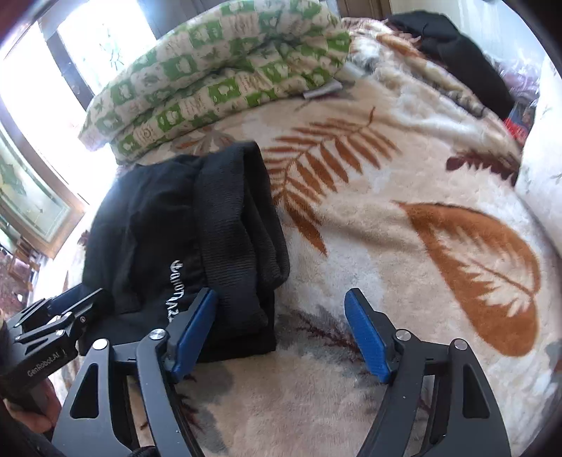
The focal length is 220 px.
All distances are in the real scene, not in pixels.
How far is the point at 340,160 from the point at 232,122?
17.3 cm

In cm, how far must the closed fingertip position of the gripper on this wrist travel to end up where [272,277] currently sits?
1.7

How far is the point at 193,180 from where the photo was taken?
0.146 meters

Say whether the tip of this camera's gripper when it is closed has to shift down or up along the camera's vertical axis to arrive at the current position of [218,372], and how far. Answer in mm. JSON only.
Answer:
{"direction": "down", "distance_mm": 55}

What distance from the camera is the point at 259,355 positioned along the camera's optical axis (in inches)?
4.81

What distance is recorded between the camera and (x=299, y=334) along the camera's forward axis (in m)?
0.123

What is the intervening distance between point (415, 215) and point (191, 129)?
307 millimetres

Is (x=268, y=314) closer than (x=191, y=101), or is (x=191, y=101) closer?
(x=268, y=314)

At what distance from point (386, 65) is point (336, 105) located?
118 mm

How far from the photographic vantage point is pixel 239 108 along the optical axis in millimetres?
264

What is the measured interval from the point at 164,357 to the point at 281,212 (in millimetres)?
131

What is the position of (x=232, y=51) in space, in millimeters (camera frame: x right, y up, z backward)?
(-58, 232, -197)

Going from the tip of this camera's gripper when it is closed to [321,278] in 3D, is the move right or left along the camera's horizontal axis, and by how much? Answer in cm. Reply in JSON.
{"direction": "right", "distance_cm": 2.7}

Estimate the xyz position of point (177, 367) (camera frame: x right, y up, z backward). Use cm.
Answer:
(-3.7, -4.9, -6.3)

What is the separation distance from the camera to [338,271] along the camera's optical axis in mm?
136

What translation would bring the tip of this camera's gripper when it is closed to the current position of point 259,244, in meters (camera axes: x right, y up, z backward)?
(-0.013, 0.031, 0.003)

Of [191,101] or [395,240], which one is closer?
[395,240]

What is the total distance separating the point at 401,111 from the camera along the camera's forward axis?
0.198 metres

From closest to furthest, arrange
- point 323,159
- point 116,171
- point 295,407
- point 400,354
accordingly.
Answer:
1. point 400,354
2. point 295,407
3. point 323,159
4. point 116,171

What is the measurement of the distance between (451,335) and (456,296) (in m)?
0.027

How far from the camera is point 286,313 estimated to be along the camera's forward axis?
0.433ft

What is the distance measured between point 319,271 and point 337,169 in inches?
3.69

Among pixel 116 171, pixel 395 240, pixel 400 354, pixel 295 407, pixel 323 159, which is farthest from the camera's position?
pixel 116 171

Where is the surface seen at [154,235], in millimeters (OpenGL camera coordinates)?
(-88, 0, -136)

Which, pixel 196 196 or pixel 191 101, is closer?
pixel 196 196

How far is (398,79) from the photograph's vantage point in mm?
197

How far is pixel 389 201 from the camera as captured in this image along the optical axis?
15.0 centimetres
